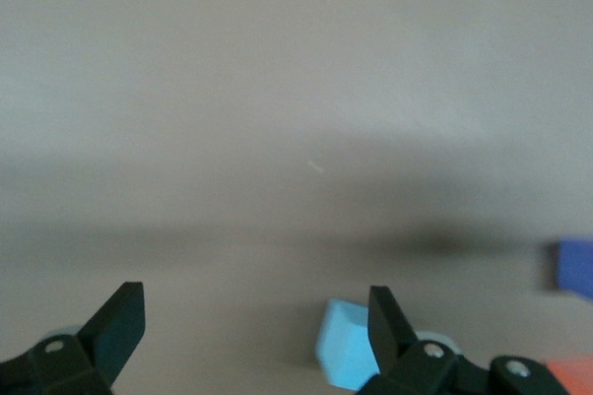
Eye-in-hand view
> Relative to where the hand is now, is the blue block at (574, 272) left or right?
Should be right.
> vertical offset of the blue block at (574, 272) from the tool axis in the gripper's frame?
It's 0.072 m down in the gripper's frame.
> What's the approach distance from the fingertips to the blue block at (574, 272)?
The blue block at (574, 272): 0.226 m.
